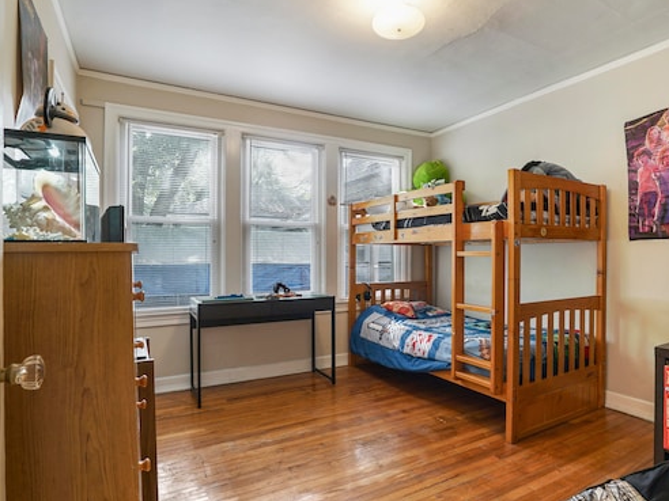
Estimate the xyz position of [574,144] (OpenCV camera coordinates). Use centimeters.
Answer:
(186, -82, 302)

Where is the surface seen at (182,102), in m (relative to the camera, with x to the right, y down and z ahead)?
(-1.24, -1.23, 3.52)

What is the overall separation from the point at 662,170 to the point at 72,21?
3.73 metres

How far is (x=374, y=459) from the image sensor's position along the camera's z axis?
2196 mm

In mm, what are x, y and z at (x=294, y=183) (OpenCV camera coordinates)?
(-368, -637, 3966)

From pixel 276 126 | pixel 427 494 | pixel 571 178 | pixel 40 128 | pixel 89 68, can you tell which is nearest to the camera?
pixel 40 128

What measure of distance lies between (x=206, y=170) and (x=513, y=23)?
261cm

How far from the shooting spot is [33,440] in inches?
39.4

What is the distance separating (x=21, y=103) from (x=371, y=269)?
3157mm

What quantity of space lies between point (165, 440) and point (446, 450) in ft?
5.46

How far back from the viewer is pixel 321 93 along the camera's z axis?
11.5 feet

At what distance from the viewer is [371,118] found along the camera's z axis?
4.13 meters

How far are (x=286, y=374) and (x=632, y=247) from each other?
9.75 ft

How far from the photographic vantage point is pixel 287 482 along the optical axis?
202cm

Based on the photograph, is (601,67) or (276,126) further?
(276,126)

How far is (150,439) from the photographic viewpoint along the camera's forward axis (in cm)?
174

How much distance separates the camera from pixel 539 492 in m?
1.81

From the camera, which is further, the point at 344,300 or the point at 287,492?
the point at 344,300

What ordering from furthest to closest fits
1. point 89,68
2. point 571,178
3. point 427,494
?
point 89,68, point 571,178, point 427,494

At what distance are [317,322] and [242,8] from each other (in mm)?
2627

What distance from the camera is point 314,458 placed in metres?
2.24

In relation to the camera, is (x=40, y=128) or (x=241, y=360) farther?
(x=241, y=360)

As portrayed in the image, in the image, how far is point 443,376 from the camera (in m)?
2.84
